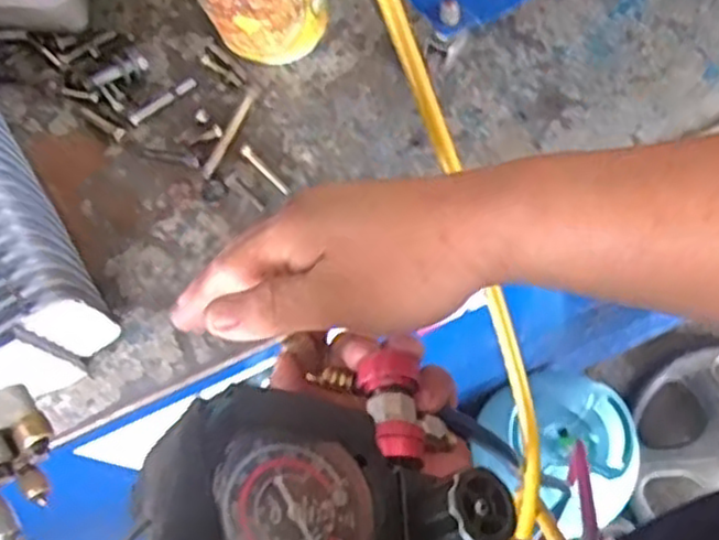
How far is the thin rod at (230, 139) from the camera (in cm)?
55.5
